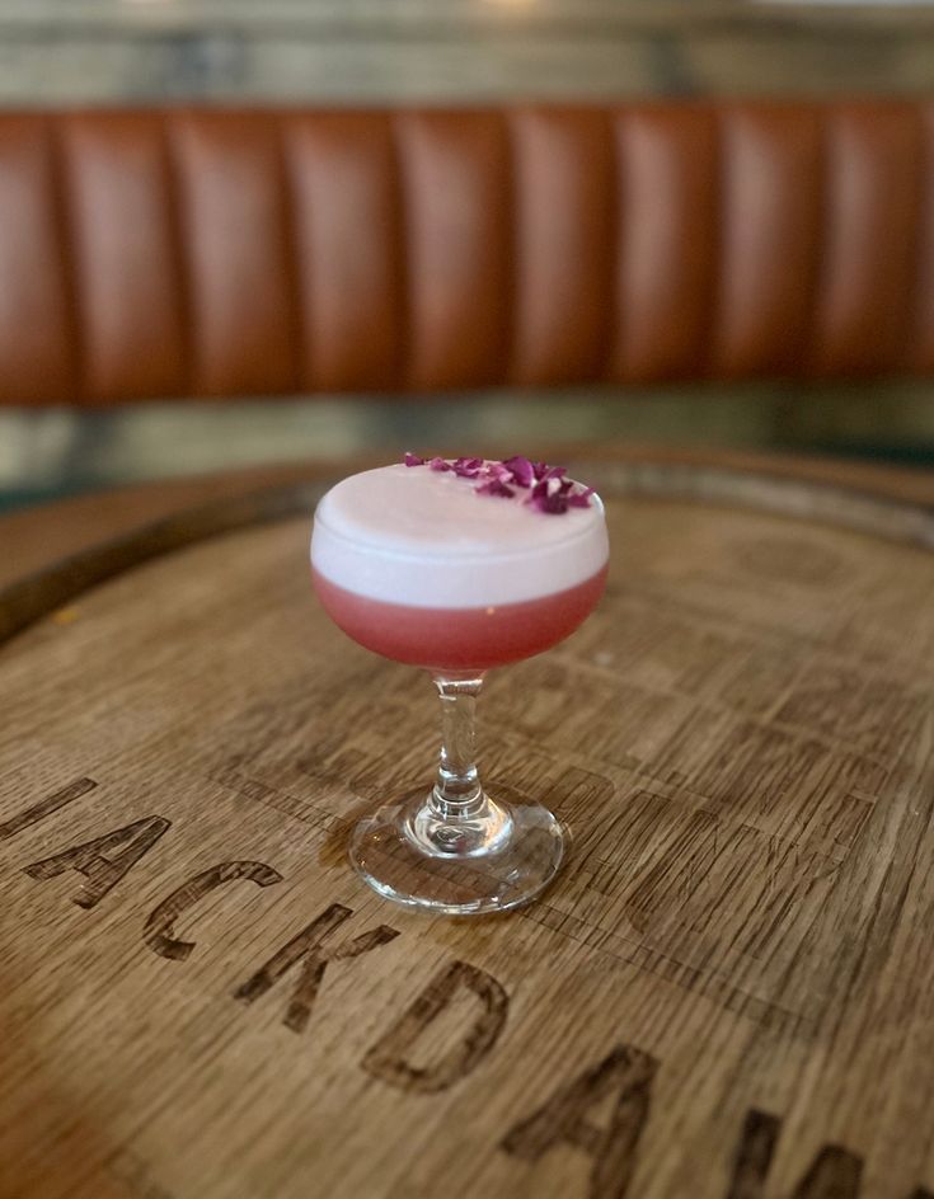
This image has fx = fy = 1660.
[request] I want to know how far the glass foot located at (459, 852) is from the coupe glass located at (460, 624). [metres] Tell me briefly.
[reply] Estimated: 0.081 m.
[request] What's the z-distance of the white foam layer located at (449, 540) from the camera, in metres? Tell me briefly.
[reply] 0.492 m.
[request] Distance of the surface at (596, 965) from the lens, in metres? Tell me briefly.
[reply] Approximately 0.483 m.
